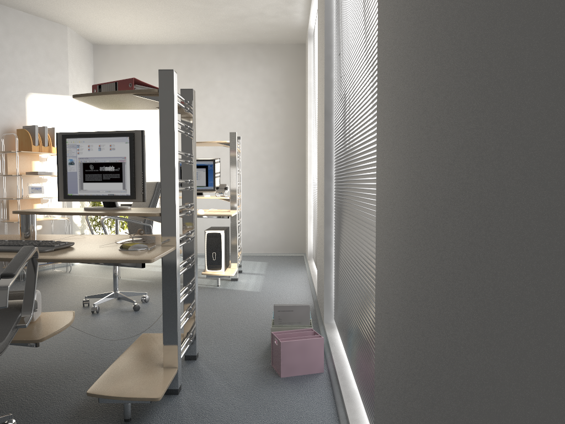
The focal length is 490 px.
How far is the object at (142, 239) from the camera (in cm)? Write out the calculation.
Edges: (132, 239), (155, 239)
Actual span: about 11.6 cm
Span in the image = 155 - 132 = 23 px
Depth = focal length * actual span / span in the image = 490 * 11.6 / 23 = 247.1 cm
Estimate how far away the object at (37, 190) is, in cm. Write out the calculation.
Edges: (27, 190), (44, 190)
Actual span: about 19.3 cm
Span in the image = 44 - 27 = 17 px
Depth = focal length * actual span / span in the image = 490 * 19.3 / 17 = 556.3 cm
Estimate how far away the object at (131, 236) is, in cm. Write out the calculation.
Edges: (117, 243), (143, 230)
Actual span: about 15.0 cm
Span in the image = sqrt((143 - 117)^2 + (243 - 230)^2) = 29 px
Depth = focal length * actual span / span in the image = 490 * 15.0 / 29 = 253.4 cm
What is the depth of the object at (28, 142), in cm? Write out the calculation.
Edges: (18, 144), (40, 144)
Actual span: about 24.9 cm
Span in the image = 40 - 18 = 22 px
Depth = focal length * actual span / span in the image = 490 * 24.9 / 22 = 554.6 cm
